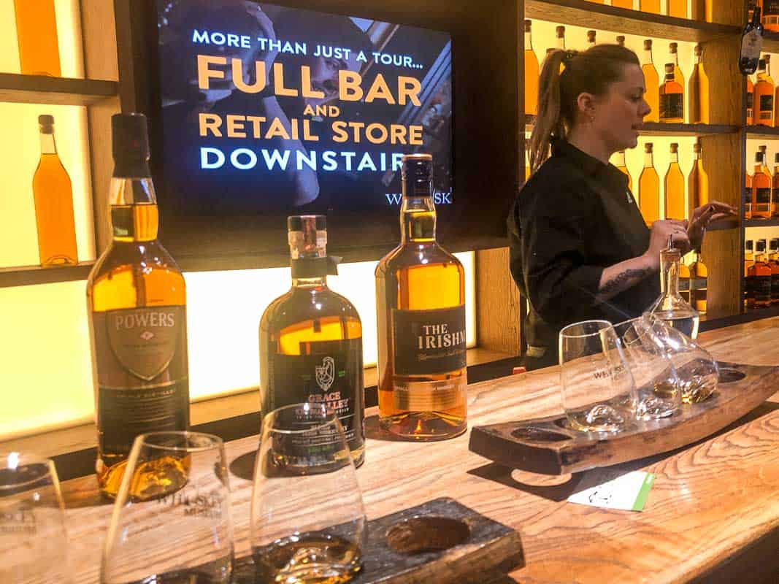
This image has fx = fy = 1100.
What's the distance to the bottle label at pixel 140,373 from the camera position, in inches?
39.8in.

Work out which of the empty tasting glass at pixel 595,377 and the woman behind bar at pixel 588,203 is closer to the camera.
The empty tasting glass.

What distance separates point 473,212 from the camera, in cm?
220.4cm.

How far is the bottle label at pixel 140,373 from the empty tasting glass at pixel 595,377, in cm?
44.9cm.

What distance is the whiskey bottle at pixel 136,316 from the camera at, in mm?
1013mm.

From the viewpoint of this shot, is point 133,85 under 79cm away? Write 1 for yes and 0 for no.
0

